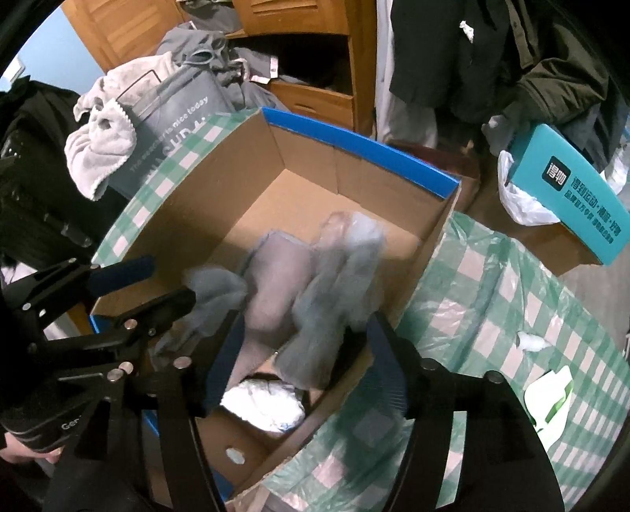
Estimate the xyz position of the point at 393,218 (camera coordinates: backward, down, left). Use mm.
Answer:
(-260, -40, -100)

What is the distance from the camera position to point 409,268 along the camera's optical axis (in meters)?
0.247

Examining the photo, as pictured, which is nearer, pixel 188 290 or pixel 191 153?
pixel 188 290

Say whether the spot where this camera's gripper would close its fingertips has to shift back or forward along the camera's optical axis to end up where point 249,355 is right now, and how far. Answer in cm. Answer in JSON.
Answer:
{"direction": "forward", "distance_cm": 6.2}

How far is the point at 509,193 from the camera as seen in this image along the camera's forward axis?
12.14 inches

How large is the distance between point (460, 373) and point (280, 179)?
32.4 cm

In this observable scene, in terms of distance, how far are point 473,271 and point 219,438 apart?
313mm

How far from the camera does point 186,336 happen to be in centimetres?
20.2

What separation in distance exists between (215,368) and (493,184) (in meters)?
0.626

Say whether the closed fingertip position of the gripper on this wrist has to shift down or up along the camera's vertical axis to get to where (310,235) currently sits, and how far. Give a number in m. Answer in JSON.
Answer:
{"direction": "up", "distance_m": 0.059}

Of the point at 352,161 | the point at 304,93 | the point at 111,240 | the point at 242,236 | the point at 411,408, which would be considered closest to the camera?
the point at 411,408

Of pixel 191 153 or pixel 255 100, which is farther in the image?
pixel 255 100

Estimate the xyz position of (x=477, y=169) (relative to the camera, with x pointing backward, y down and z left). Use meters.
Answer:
(-0.497, -0.224, -0.458)

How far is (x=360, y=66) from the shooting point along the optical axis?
49.6 cm

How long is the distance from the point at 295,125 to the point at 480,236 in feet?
0.800

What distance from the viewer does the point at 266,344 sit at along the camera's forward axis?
19.4cm

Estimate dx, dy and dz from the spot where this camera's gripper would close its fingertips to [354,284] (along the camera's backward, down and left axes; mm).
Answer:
(-71, -11, -41)

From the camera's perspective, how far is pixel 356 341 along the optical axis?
222 mm

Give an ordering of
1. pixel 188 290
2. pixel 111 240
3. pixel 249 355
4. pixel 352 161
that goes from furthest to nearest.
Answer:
1. pixel 111 240
2. pixel 352 161
3. pixel 249 355
4. pixel 188 290

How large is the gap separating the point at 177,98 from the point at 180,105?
0.059 feet

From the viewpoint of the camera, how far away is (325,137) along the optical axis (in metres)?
0.217

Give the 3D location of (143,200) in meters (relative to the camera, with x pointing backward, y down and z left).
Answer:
(-0.374, -0.101, 0.302)

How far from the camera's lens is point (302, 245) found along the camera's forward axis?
0.855 ft

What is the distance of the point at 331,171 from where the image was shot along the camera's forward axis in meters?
0.266

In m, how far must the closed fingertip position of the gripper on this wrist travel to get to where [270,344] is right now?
0.083

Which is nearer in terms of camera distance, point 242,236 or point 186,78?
point 242,236

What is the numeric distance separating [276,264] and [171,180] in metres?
0.294
